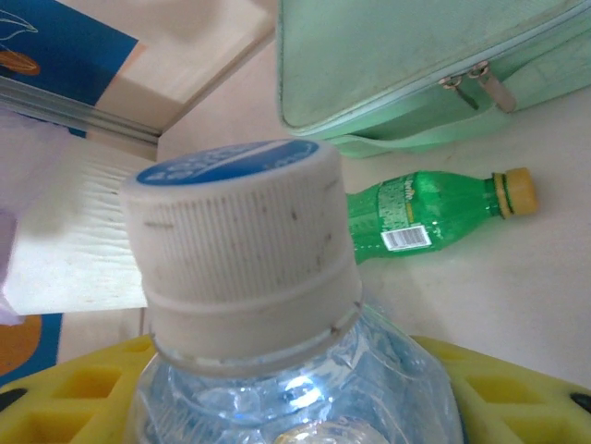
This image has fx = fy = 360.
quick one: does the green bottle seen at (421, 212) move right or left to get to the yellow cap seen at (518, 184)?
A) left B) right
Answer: B)
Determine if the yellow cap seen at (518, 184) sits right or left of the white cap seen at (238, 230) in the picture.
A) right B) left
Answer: A)
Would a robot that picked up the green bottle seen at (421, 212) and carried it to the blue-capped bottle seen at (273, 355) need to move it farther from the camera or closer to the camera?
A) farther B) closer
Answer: B)
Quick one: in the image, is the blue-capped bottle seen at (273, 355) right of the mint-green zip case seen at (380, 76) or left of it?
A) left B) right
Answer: A)
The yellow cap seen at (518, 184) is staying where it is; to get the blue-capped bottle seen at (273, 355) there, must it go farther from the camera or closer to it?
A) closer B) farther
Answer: B)
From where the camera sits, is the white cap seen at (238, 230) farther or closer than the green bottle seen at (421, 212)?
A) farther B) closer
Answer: B)
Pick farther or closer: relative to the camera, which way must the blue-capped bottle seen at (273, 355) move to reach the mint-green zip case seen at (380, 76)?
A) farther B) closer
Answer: A)
